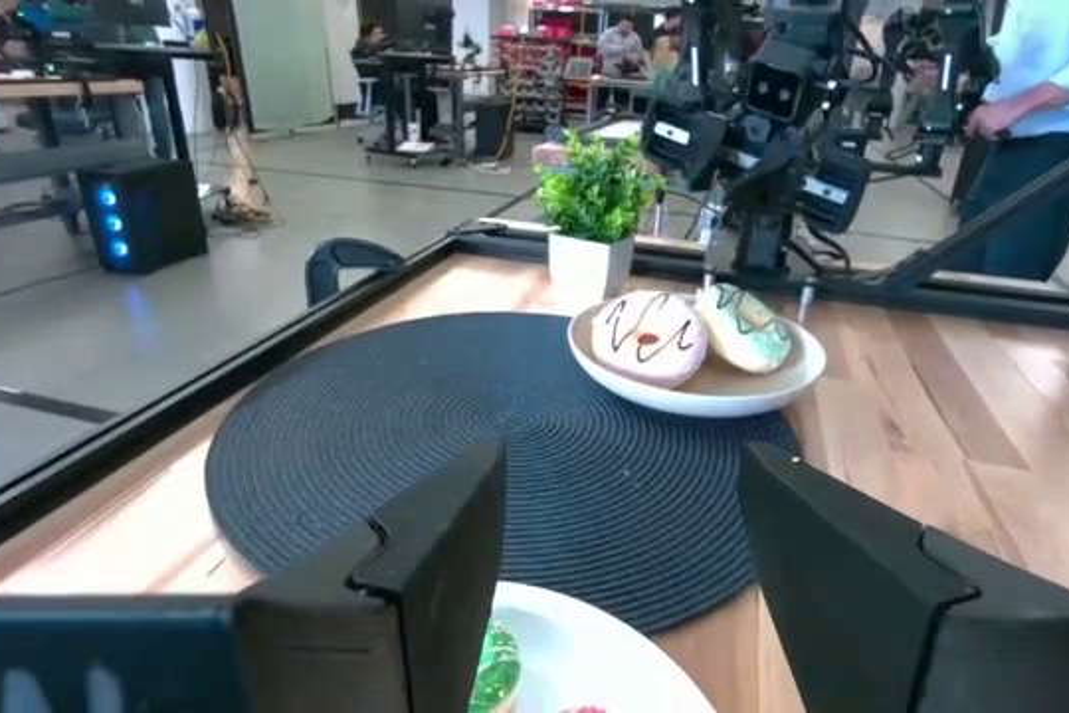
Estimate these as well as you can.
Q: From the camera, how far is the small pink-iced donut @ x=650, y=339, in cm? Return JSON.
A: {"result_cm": 48.7}
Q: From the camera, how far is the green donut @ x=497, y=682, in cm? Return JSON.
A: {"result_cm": 23.9}
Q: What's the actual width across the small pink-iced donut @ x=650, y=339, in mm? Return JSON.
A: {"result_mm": 88}
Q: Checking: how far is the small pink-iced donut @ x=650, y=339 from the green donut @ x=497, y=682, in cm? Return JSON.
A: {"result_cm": 29.6}
